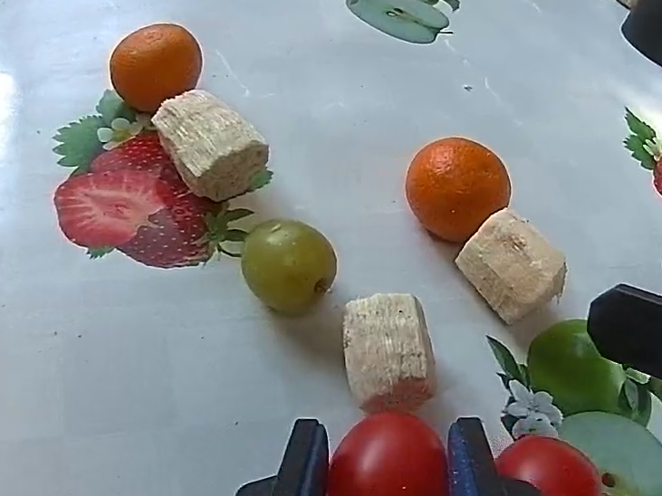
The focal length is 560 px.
1. If something were placed exactly halfway between the green grape at x=287, y=267 and the red tomato at x=388, y=481, would it appear to the right of the green grape at x=287, y=267?
yes
2. Measuring how far the red tomato at x=388, y=481 is from the green grape at x=287, y=267, with the tape's end hooked on the red tomato at x=388, y=481, which way does the tape run across the photo: right or left?
left
3. Reading the photo row by row from the top, which of the green grape at x=287, y=267 or the beige block at x=388, y=350 would you reach first?
the green grape
